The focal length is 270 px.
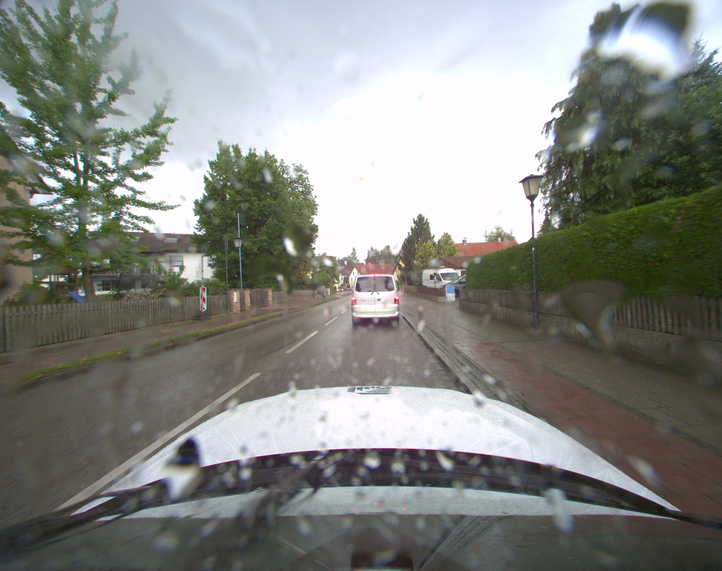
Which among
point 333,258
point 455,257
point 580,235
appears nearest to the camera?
point 580,235

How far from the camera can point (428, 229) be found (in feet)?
116

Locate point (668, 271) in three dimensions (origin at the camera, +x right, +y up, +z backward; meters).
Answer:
(4.54, 0.19, -4.06)

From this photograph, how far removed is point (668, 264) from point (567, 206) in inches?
181

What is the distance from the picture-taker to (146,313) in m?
9.69

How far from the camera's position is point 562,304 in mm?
6459

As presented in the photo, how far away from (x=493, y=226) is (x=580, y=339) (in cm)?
7669

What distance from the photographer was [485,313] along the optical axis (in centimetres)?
1099

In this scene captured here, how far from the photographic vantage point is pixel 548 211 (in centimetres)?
906

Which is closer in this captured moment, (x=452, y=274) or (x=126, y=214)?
(x=126, y=214)

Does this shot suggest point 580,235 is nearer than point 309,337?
Yes

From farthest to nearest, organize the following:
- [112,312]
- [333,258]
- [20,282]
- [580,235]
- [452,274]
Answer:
[333,258]
[452,274]
[20,282]
[112,312]
[580,235]

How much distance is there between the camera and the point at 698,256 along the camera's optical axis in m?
3.67

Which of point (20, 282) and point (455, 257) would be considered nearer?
point (20, 282)

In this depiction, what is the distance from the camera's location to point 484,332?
7.41m

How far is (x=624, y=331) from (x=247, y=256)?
22032 millimetres

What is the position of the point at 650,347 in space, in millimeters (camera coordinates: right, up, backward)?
(4610, -1018, -4375)

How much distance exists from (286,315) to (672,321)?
560 inches

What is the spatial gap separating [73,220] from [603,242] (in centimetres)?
1308

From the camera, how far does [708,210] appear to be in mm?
3533

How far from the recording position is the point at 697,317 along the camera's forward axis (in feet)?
12.4

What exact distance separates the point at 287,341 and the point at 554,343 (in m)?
6.53

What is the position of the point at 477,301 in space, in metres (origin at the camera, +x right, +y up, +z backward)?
(5.00, -0.78, -12.09)
